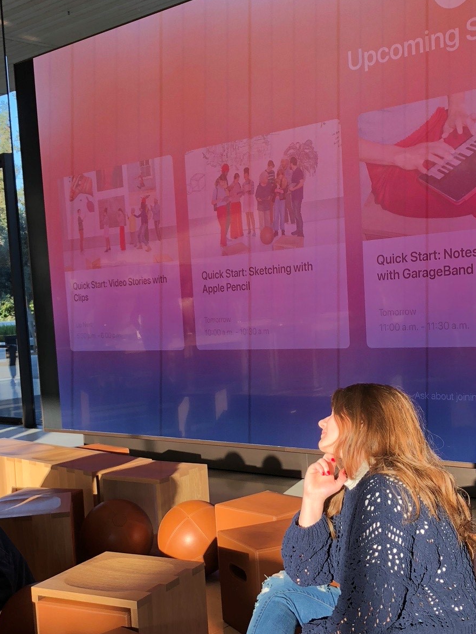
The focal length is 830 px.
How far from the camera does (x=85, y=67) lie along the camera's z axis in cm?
813

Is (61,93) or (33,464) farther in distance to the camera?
(61,93)

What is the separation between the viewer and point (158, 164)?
761cm

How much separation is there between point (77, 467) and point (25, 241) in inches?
215

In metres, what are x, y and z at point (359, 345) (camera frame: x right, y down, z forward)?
(0.91, 0.22, 6.31)

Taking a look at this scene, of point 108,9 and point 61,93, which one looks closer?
point 61,93

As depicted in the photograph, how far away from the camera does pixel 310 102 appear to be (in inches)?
259

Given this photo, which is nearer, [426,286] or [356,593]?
[356,593]

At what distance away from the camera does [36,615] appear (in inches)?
121

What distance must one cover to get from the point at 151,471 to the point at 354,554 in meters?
3.11

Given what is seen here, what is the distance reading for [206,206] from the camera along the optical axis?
7.29 meters

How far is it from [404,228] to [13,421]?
20.3ft

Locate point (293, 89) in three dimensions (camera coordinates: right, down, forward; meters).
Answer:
(0.43, -1.78, 6.68)

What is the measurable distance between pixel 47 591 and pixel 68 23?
860 centimetres

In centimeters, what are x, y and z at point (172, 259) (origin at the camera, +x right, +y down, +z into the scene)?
(-60, -51, 755)

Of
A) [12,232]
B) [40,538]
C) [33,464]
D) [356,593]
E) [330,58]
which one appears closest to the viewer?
[356,593]

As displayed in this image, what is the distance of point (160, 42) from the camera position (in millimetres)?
7535

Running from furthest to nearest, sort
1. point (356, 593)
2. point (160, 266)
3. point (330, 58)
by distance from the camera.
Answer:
point (160, 266) → point (330, 58) → point (356, 593)

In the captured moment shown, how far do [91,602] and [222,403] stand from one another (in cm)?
440

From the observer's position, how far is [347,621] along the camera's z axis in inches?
82.0

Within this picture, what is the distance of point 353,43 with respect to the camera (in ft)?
20.7

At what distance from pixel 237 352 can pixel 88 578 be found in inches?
162

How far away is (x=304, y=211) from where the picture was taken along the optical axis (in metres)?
6.60
